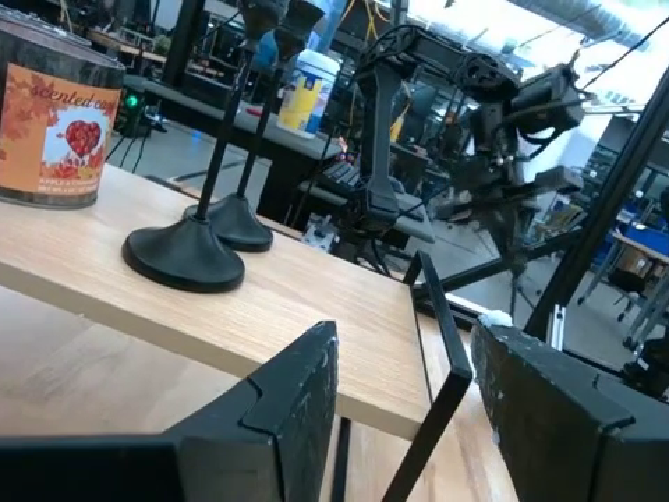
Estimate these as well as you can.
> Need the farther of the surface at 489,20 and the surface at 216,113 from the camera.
surface at 489,20
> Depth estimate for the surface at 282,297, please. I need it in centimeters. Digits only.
28.3
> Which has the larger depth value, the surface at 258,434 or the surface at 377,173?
surface at 377,173
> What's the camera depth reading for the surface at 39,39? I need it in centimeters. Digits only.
24.5
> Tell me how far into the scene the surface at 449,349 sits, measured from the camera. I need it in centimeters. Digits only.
21.5
